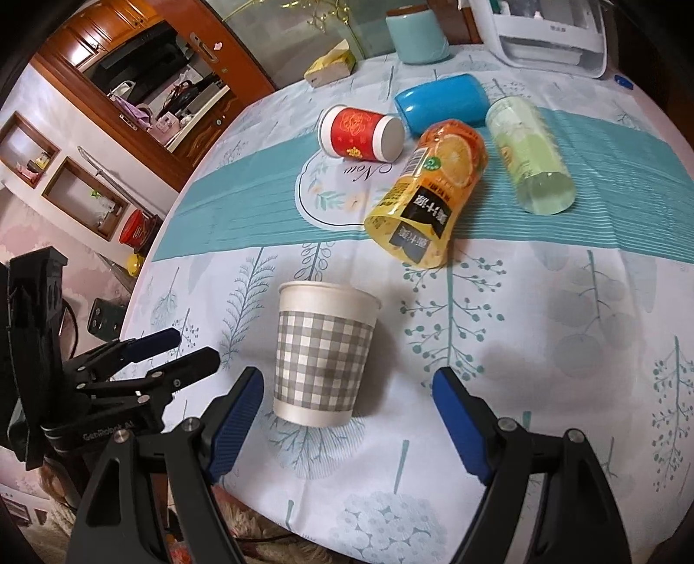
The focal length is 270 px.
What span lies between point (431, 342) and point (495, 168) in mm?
189

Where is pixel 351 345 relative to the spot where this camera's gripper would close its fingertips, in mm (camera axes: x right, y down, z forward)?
(1, -9, 27)

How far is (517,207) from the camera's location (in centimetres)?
19.1

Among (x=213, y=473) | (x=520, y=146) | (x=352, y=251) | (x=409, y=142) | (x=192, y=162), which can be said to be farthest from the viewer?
(x=192, y=162)

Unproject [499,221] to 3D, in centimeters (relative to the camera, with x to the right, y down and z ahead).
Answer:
(12.9, -6.6, 19.4)

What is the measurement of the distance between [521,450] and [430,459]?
0.364ft

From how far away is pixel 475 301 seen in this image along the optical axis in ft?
0.593

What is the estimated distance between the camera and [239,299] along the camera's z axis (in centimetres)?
28.5

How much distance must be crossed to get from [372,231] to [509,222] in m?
0.120

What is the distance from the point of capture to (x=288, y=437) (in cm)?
19.8

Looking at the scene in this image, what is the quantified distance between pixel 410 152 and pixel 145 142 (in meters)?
1.354

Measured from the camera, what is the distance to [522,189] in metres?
0.161

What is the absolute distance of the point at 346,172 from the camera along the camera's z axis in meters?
0.289

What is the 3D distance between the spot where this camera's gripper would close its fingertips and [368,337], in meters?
0.042

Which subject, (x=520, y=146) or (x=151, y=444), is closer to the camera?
(x=151, y=444)

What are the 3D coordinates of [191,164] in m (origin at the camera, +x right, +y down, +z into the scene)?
(-0.891, -0.763, 1.176)

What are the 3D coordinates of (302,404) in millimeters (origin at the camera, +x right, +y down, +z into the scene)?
(-27, 62, 146)

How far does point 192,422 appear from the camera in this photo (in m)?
0.073

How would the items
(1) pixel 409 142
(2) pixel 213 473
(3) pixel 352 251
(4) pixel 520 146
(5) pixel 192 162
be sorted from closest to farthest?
(2) pixel 213 473 < (4) pixel 520 146 < (3) pixel 352 251 < (1) pixel 409 142 < (5) pixel 192 162

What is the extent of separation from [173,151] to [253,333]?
145.1 centimetres

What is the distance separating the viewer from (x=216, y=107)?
1.242 metres

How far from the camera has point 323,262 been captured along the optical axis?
0.832 feet

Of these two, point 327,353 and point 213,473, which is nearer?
point 213,473

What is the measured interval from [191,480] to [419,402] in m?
0.153

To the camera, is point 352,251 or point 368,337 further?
point 352,251

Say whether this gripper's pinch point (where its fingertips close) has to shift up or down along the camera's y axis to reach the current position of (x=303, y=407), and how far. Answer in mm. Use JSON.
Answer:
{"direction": "down", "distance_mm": 27}

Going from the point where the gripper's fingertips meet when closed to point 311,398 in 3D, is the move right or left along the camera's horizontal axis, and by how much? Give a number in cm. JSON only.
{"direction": "left", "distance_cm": 2.3}
